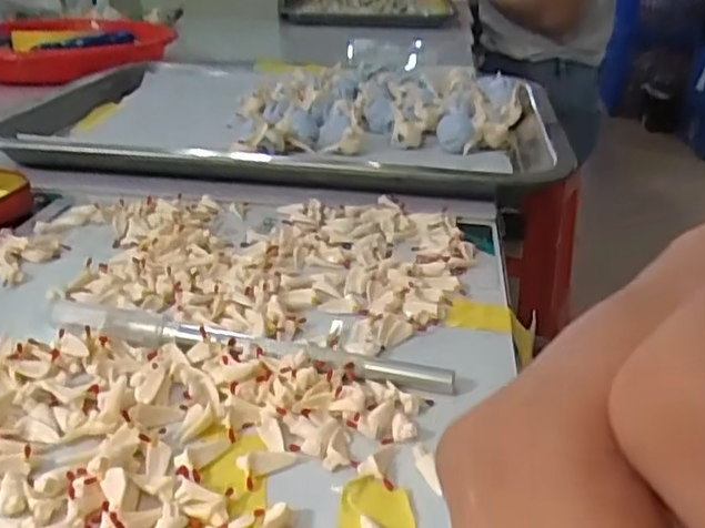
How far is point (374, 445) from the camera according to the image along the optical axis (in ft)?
0.688

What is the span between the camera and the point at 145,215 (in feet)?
1.157

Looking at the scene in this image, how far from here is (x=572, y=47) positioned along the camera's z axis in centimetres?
123.1

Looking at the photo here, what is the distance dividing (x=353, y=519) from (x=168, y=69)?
0.508 metres

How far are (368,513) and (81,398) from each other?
3.82 inches

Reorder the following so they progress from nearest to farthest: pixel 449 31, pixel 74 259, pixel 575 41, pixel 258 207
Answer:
pixel 74 259
pixel 258 207
pixel 449 31
pixel 575 41

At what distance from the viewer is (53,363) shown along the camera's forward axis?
23.3cm

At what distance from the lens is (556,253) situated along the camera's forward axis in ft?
4.945

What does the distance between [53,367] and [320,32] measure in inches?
34.23

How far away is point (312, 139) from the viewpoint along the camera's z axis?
44.5cm

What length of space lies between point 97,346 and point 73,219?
0.436 ft

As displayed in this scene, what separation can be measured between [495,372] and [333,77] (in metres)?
0.349

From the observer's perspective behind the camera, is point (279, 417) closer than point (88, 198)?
Yes

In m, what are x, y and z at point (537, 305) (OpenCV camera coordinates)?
(0.406, 0.091, 1.563)

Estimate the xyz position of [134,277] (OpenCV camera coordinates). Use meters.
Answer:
(-0.090, 0.006, 0.290)

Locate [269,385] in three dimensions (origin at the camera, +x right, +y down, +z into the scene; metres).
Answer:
(-0.026, 0.038, 0.224)

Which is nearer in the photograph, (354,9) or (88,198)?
(88,198)

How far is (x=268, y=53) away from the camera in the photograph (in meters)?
1.065

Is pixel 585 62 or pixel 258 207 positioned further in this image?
pixel 585 62

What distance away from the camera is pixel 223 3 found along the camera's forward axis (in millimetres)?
1076

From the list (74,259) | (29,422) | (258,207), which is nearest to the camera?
(29,422)

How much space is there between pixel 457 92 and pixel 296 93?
12.1 cm

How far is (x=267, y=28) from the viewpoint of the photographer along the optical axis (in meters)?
1.062
